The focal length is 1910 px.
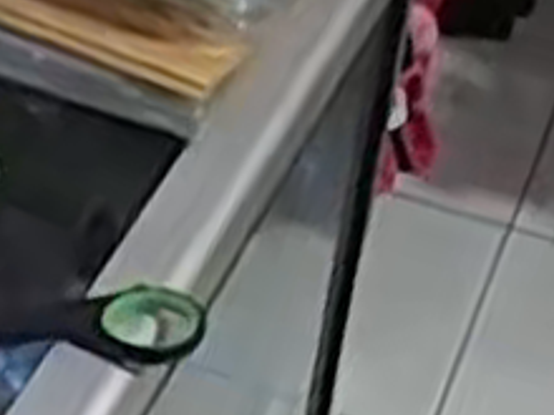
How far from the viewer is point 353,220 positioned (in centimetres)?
101.9

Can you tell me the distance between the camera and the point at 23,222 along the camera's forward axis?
80.3 cm

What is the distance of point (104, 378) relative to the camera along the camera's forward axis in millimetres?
615

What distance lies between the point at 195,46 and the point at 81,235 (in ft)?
0.433

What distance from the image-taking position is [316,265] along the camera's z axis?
1.019 meters

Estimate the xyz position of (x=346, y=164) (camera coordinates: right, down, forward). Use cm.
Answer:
(3.5, -2.2, 96.8)

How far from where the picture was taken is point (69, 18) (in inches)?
27.90

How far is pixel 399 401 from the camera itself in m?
2.021

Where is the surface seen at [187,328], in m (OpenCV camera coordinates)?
(-0.029, 0.040, 0.628)

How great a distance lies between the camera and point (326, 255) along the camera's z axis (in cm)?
101.5

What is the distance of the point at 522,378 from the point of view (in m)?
2.086

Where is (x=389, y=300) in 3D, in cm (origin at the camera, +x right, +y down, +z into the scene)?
(12.4, 10.3, 212.0)

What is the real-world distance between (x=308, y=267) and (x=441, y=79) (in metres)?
1.400

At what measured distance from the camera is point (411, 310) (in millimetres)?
2128
